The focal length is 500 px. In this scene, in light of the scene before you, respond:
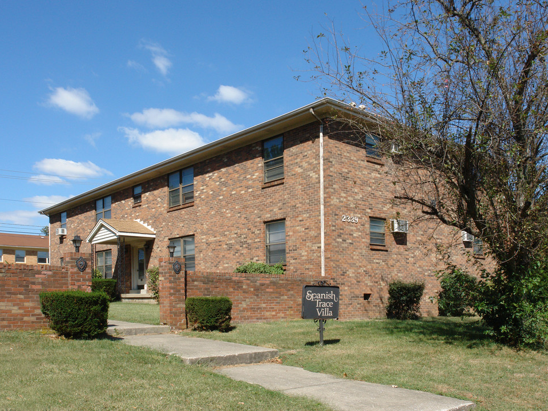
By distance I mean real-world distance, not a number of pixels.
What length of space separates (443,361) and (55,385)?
19.7 feet

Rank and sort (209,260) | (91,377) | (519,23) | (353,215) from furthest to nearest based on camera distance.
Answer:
1. (209,260)
2. (353,215)
3. (519,23)
4. (91,377)

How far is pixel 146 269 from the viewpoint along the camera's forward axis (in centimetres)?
2307

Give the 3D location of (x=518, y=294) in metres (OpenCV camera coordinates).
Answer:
(4.62, 1.69, 9.44)

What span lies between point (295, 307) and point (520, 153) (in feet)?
25.1

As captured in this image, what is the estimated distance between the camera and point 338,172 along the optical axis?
15285 mm

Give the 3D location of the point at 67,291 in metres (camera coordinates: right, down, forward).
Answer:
(-3.74, 1.55, 9.19)

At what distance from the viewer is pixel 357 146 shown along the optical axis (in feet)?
52.9

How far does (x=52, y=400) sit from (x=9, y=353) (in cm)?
274

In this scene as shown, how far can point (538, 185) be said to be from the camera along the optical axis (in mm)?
9390

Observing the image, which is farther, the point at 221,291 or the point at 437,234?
the point at 437,234

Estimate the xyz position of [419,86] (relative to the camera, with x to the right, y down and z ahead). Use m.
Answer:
(2.84, -2.32, 9.75)

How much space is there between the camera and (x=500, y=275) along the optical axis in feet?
32.6

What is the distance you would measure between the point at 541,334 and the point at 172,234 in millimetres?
15066

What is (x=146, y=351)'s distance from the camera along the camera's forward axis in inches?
314

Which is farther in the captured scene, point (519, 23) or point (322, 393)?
point (519, 23)

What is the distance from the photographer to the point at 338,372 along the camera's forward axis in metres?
7.55

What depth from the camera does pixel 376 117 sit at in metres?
10.3

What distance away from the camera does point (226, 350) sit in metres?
8.45

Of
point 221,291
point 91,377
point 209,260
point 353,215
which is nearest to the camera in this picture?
point 91,377

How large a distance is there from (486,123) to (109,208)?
2137cm

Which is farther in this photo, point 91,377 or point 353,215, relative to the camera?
point 353,215

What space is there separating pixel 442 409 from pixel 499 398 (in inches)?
52.8
